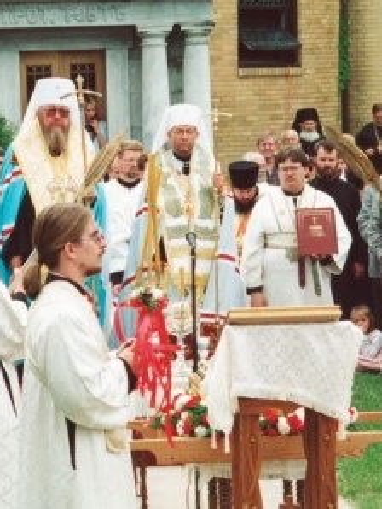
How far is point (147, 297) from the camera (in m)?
7.152
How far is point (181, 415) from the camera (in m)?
7.578
